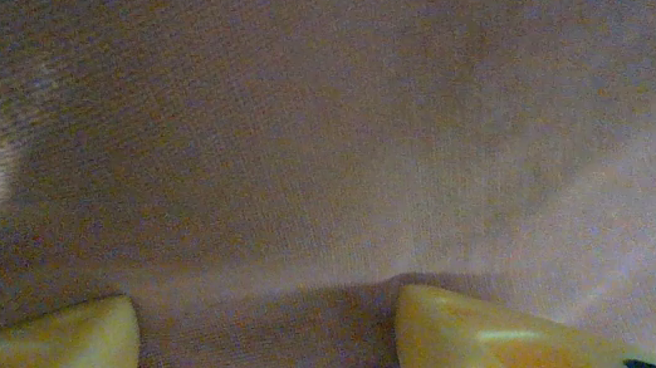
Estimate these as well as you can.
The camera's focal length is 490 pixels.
- What vertical jog, in the gripper's frame, puts the fingertips in line with the cloth seen at 261,52, in cm?
- 5.2 centimetres up in the tool frame.
